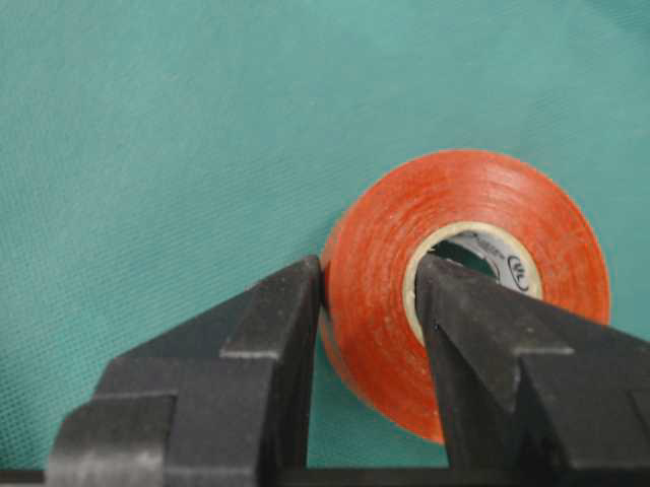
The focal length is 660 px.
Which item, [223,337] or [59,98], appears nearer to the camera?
[223,337]

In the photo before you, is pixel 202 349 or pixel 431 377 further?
pixel 431 377

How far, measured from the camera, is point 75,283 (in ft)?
0.544

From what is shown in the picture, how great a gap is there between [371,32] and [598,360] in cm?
13.6

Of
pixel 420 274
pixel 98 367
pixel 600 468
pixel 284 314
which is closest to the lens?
pixel 600 468

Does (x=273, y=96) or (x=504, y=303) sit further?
(x=273, y=96)

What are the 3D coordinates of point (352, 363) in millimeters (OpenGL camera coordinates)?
(7, -25, -149)

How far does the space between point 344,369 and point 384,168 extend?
6.2 cm

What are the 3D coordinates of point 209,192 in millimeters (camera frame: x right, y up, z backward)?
(-30, 16, -176)

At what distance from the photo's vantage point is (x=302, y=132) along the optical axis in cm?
18.4

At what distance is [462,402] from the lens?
121 mm

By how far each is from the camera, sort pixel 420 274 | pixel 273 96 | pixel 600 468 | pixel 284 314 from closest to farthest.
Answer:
pixel 600 468, pixel 284 314, pixel 420 274, pixel 273 96

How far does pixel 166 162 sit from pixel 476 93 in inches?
3.68

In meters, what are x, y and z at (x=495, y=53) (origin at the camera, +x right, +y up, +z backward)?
(0.053, 0.061, -0.201)

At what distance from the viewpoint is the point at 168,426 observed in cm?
7.8

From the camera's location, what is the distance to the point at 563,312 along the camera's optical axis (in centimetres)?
10.6

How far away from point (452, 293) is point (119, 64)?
113 millimetres

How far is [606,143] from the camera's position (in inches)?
7.94

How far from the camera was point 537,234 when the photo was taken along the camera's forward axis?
15.9 centimetres

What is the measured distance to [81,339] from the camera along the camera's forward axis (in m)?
0.164

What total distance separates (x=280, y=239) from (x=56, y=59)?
76 millimetres

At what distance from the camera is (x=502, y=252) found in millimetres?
163
